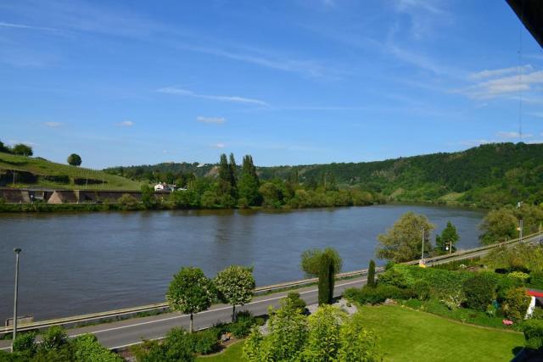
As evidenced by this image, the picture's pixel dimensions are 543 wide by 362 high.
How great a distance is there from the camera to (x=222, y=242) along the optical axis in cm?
5716

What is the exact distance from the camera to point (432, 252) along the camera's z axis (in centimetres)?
4994

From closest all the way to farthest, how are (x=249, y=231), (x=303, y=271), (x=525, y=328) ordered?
(x=525, y=328)
(x=303, y=271)
(x=249, y=231)

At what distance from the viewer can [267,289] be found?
31.3m

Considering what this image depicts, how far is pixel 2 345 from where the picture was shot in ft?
62.8

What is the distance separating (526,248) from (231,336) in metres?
27.3

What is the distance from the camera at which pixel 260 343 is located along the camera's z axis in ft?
38.5

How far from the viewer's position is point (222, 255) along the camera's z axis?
4909cm

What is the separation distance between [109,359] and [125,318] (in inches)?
369

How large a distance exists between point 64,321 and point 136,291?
36.8ft

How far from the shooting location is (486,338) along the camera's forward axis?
2281cm

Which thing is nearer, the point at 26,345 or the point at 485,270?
the point at 26,345

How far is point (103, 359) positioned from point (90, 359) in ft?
1.41

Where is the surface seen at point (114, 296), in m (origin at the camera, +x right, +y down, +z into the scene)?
(-10.93, 8.01, 32.88)

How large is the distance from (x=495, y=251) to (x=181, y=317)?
27.6m

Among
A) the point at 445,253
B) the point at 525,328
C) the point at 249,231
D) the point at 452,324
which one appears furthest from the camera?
the point at 249,231

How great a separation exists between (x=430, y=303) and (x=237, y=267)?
12.1 metres

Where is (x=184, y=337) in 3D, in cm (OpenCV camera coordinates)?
(-353, 637, 1920)

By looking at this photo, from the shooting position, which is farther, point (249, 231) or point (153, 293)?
point (249, 231)

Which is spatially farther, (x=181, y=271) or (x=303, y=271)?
(x=303, y=271)

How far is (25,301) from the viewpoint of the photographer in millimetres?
30922

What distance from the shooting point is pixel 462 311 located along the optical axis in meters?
26.4

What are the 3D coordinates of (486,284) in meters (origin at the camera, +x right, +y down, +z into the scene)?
(12.17, 5.86, 26.80)
